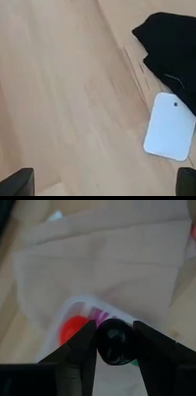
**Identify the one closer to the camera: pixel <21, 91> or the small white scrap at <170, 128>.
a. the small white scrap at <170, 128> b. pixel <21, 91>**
a. the small white scrap at <170, 128>

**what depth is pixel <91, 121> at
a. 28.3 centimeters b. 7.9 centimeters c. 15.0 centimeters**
a. 28.3 centimeters

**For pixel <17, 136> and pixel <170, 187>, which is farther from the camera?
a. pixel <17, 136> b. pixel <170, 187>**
a. pixel <17, 136>

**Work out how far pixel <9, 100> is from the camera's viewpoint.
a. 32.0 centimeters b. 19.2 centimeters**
a. 32.0 centimeters

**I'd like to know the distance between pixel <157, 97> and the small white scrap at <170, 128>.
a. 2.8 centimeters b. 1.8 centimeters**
a. 2.8 centimeters

